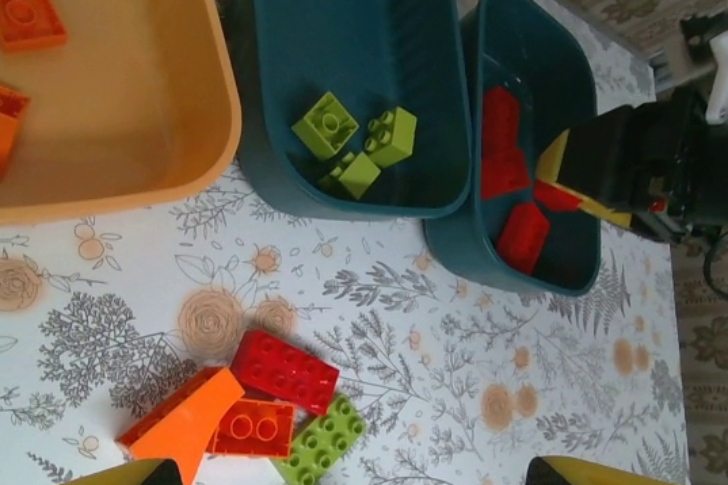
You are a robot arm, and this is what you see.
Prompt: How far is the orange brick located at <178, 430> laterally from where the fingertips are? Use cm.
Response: left 8.6 centimetres

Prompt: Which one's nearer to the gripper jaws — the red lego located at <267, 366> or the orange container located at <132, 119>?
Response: the red lego

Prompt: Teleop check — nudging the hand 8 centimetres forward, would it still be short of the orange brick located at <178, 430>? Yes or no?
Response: yes

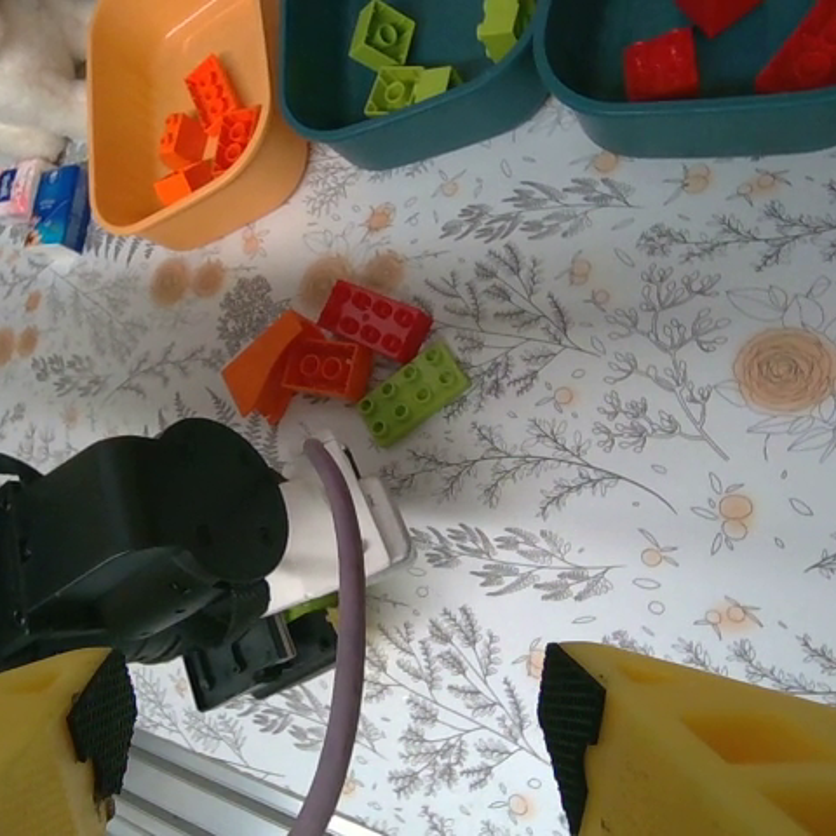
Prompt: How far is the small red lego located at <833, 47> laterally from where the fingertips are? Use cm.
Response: right 22.1 centimetres

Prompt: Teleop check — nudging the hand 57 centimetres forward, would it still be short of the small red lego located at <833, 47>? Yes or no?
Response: no

